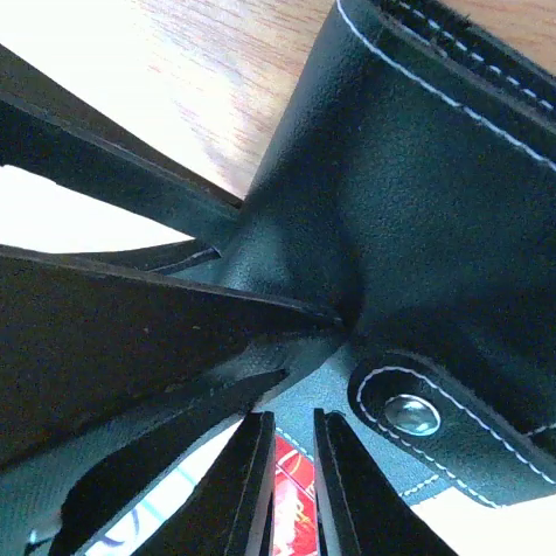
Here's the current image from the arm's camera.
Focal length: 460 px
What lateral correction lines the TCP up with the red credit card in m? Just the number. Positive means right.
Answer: 0.001
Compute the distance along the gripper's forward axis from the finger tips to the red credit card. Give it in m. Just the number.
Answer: 0.056
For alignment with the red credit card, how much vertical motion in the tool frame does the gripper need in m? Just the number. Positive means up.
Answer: -0.108
